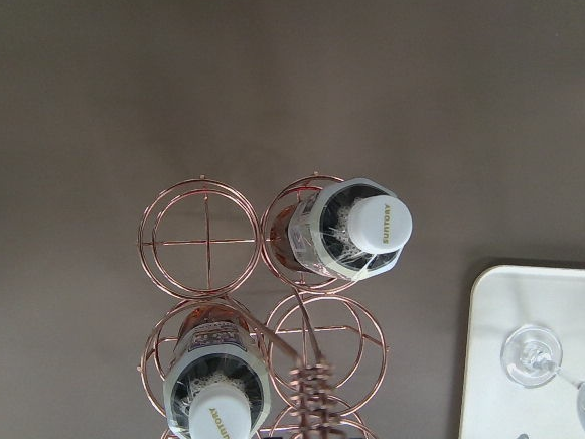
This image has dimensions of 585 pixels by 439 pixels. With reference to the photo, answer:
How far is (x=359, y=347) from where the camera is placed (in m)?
0.505

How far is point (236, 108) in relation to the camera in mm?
478

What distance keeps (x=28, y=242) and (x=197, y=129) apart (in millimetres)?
205

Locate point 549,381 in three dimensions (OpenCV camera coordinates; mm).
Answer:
(284, 179, 525)

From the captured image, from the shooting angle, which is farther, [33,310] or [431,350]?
[431,350]

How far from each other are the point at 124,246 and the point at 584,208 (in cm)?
49.6

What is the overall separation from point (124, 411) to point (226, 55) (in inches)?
15.05

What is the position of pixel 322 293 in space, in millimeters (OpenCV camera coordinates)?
(32, 78, 493)

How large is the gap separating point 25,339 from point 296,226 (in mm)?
333

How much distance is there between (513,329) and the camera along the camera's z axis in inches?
20.39

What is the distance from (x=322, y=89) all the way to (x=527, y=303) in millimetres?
321

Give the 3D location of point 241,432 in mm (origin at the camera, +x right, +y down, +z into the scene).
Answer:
(-27, 113, 249)

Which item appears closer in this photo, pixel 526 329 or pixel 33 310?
pixel 33 310

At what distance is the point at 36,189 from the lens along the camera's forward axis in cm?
46.4

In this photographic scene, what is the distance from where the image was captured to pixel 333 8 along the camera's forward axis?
482 mm

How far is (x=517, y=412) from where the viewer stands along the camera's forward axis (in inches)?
20.64

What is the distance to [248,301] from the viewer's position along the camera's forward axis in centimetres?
49.1

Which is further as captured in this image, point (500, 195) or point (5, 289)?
point (500, 195)

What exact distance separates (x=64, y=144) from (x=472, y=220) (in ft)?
1.414

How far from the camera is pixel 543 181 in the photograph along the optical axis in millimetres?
514

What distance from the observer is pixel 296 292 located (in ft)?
1.617
